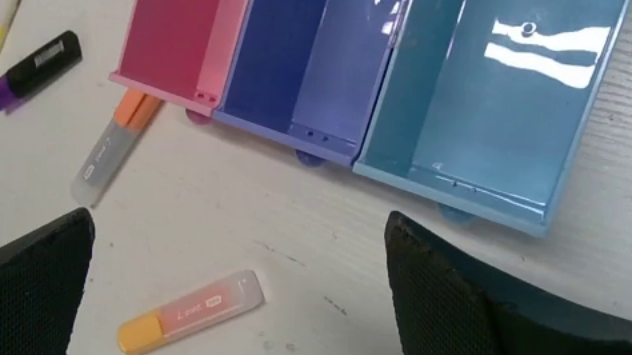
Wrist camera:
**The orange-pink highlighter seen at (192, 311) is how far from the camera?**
The orange-pink highlighter seen at (192, 311) appears at a camera distance of 330 mm.

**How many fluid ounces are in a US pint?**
A US pint has 16 US fluid ounces.

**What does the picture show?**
A gripper's two black fingers are over a pale tabletop with several highlighters and a row of pink, purple-blue and teal plastic bins.

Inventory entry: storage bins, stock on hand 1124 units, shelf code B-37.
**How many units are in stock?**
There are 1124 units in stock.

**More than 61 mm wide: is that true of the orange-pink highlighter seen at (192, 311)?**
Nope

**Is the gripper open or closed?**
It's open.

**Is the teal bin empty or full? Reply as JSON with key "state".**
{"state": "empty"}

